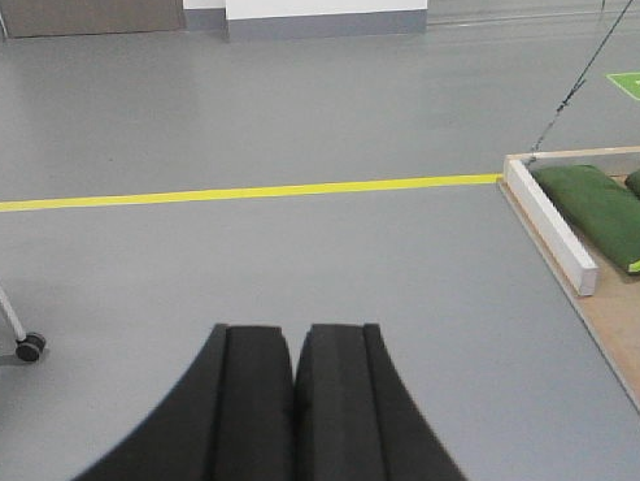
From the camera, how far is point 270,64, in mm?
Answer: 2830 millimetres
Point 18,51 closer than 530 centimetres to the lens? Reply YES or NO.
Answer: YES
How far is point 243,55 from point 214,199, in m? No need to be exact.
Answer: 1.28 metres
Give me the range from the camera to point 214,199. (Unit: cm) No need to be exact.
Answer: 191 centimetres
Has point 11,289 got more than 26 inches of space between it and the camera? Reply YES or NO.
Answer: YES
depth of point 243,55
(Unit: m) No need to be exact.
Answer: 2.94 metres
